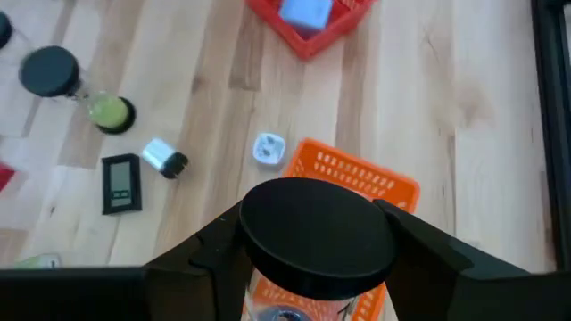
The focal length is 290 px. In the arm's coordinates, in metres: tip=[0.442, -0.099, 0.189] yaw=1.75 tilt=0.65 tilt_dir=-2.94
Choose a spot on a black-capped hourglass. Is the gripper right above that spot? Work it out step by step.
Black-capped hourglass: pixel (317, 234)
Spot straight below the gripper: (313, 212)
Gap right in the picture ≈ -0.001 m
Gap up in the picture ≈ -0.009 m
Picture right, in the arm's axes = (cos(yaw), sin(yaw)) = (cos(1.75), sin(1.75)) = (-0.178, 0.984)
Picture up, in the arm's axes = (-sin(yaw), cos(yaw)) = (-0.984, -0.178)
Move = gap right × picture right + gap up × picture up = -0.001 × (-0.178, 0.984) + (-0.009) × (-0.984, -0.178) = (0.009, 0.001) m
Goal = tip + move = (0.442, -0.099) + (0.009, 0.001) = (0.451, -0.098) m
Length of the move = √(0.009² + 0.001²) = 0.009 m
Lined up (within 0.02 m)? 0.009 < 0.02, so yes
